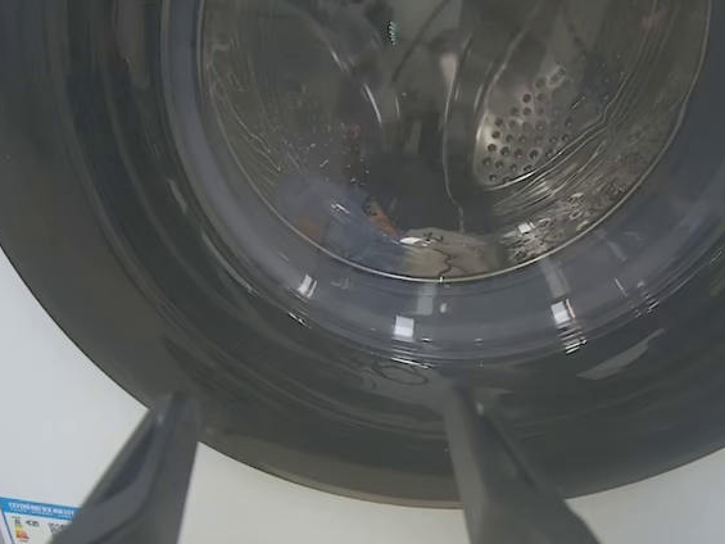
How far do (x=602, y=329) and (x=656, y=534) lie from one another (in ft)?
0.664

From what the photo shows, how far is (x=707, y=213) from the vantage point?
0.328m

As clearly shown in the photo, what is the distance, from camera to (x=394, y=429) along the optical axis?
362 millimetres

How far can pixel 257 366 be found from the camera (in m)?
0.345

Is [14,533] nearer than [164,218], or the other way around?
[164,218]

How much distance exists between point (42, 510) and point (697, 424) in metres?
0.441

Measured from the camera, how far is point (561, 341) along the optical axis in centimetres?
36.2

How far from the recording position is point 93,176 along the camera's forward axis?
297 millimetres

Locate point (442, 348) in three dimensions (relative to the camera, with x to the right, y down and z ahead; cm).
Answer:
(4.7, 4.6, 37.2)

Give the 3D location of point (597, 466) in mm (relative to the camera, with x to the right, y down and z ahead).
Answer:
(133, 110, 354)

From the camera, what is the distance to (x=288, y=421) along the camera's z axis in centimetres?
35.7

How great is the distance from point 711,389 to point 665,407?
0.082ft

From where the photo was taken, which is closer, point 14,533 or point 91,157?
point 91,157

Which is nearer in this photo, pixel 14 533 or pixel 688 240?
pixel 688 240

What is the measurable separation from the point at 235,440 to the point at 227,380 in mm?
42

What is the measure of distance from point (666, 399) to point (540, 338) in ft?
0.239

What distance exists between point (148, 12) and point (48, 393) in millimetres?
243

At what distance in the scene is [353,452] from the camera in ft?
1.202

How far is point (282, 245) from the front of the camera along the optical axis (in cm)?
35.0

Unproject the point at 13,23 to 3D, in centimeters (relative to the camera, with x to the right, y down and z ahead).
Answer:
(-14.4, -10.3, 25.4)

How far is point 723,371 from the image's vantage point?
33.2cm
